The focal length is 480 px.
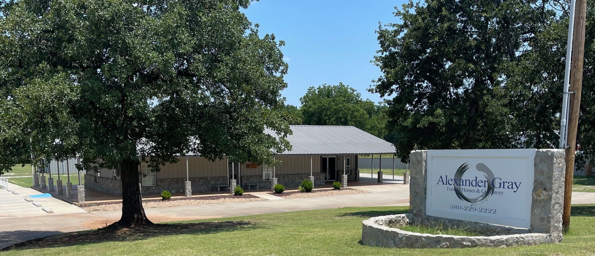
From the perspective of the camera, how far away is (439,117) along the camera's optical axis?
16188 mm

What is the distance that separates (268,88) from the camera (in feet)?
45.2

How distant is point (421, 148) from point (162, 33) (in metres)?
10.4

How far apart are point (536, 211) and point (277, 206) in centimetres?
1463

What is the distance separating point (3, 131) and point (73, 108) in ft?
5.39

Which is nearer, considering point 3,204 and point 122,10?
point 122,10

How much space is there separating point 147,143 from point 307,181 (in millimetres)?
15639

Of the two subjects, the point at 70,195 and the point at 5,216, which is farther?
the point at 70,195

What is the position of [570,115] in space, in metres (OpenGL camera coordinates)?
(6.02, 0.28, -10.52)

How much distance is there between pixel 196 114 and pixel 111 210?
10.3 metres

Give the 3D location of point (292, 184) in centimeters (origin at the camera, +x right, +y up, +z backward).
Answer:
(-33, -383, -3238)

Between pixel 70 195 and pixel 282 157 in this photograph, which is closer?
pixel 70 195

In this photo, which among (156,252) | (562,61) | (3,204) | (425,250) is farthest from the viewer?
(3,204)

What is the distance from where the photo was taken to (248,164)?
30.5m

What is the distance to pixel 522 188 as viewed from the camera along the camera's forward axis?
9.39 metres

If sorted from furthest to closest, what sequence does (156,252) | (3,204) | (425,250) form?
(3,204), (156,252), (425,250)

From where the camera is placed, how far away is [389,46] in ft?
61.7

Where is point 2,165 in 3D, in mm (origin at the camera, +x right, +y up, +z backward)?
(-6827, -867, -11031)

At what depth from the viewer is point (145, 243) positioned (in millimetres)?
11625

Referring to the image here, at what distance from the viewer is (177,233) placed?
13609mm

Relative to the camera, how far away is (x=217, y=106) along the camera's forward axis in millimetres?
13195

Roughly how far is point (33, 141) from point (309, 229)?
708 cm

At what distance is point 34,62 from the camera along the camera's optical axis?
12.2 m
